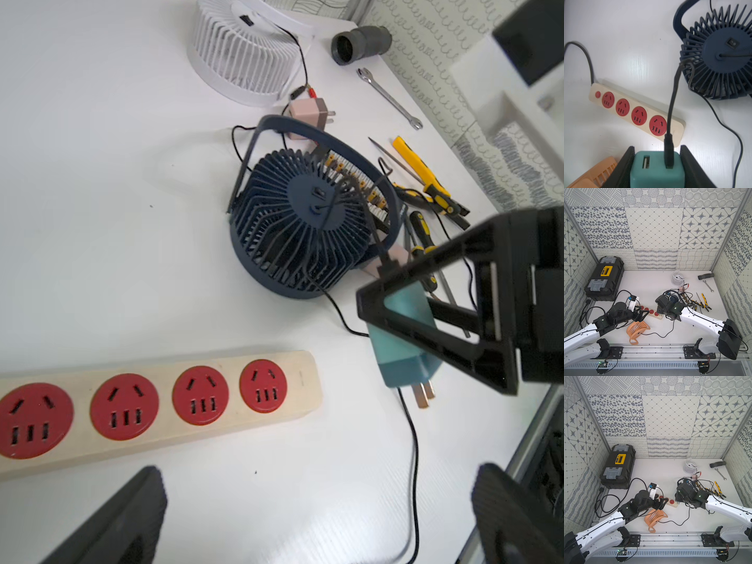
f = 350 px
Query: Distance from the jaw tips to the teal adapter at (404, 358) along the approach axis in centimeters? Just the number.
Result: 9.8
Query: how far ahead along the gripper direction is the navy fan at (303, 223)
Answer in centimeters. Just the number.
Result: 23.7
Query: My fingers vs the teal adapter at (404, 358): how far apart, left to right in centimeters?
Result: right by 4.7
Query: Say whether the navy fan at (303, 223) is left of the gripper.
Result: Yes.
